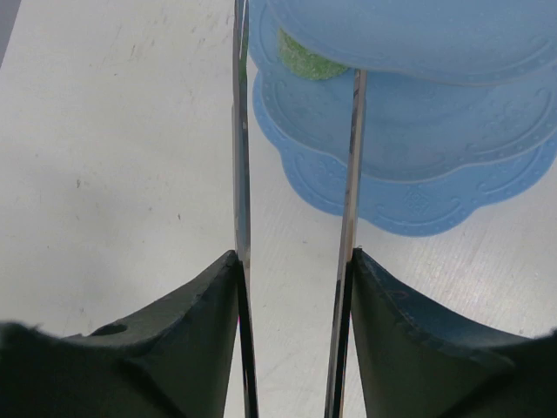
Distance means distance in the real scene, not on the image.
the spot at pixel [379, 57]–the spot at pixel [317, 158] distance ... 21.7cm
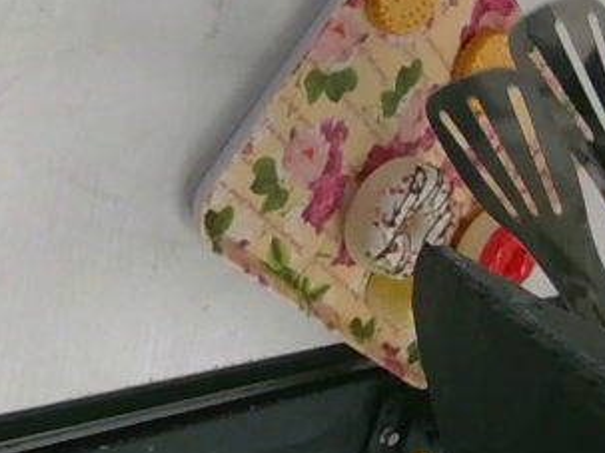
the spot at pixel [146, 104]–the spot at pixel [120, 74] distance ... 2.1cm
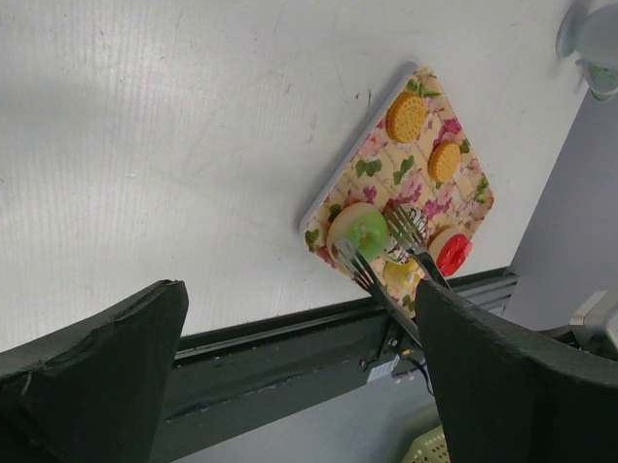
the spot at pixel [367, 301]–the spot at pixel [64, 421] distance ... 49.9cm
